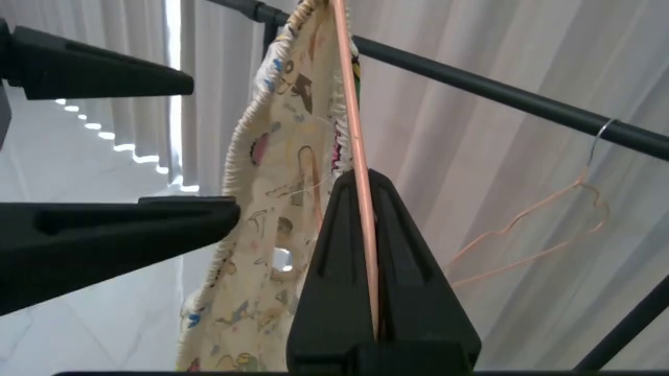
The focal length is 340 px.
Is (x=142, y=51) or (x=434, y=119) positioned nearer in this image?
(x=434, y=119)

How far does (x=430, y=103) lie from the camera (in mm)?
990

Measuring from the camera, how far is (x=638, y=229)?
2.654 feet

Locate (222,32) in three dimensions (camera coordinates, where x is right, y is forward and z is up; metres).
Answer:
(-0.448, 1.362, 0.630)

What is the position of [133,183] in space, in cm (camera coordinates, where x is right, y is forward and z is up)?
(-110.4, 185.9, 2.7)

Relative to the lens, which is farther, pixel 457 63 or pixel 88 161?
pixel 88 161

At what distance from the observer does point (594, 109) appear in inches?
30.24

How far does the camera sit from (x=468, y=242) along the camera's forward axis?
3.533ft

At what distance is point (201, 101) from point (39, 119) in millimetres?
1459

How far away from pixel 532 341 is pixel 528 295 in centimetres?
16.6

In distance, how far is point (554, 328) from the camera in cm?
100.9

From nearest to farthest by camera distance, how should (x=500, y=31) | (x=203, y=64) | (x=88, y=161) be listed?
(x=500, y=31) → (x=203, y=64) → (x=88, y=161)

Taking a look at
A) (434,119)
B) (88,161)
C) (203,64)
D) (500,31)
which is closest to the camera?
(500,31)

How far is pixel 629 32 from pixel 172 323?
1559 millimetres

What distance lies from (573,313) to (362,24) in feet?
3.444

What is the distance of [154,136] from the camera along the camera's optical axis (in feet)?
6.484

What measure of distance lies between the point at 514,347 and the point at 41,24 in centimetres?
305.3

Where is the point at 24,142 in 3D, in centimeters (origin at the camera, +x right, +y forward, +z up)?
(-180.5, 195.2, 26.7)

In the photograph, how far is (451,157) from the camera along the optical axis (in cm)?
101.3

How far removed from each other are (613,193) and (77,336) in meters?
1.648

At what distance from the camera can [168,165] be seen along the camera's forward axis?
76.90 inches

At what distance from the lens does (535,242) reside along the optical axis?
95.9cm

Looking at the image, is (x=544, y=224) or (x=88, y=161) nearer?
(x=544, y=224)
